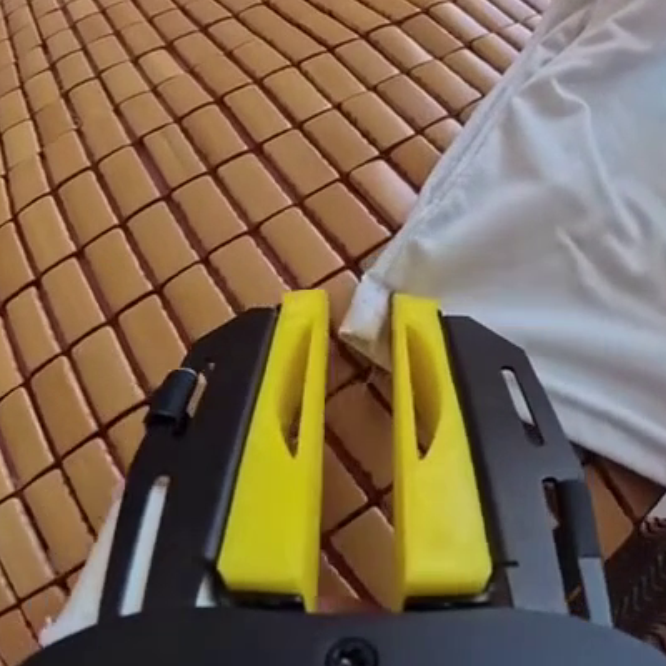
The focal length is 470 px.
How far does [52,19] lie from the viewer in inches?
10.67

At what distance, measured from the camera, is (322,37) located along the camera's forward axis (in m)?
0.247

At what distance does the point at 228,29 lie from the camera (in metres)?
0.255

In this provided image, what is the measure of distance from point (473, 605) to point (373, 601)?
104mm

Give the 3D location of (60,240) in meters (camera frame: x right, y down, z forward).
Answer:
(-0.131, -0.042, 0.202)

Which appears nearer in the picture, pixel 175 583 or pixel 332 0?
pixel 175 583

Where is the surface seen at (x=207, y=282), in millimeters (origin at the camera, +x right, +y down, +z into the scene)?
(-53, -21, 194)

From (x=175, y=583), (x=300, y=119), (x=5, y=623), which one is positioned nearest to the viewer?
(x=175, y=583)

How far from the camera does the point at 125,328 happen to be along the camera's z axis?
188 mm

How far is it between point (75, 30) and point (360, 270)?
0.923ft

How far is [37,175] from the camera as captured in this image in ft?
0.707

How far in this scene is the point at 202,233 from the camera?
20.2 centimetres

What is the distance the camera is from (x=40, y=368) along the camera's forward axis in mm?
185

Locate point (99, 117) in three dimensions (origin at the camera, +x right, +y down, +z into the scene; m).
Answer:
(-0.134, -0.118, 0.229)

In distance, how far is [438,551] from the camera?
6.5 cm

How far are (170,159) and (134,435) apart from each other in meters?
0.132

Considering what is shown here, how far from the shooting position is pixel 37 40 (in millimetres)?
263

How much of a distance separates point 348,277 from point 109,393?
10.9 cm

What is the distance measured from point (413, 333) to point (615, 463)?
13.2 cm

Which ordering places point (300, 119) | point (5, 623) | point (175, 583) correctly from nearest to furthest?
point (175, 583)
point (5, 623)
point (300, 119)

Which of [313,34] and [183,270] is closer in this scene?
[183,270]

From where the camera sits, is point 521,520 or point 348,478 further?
point 348,478

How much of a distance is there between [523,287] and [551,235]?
2.8cm
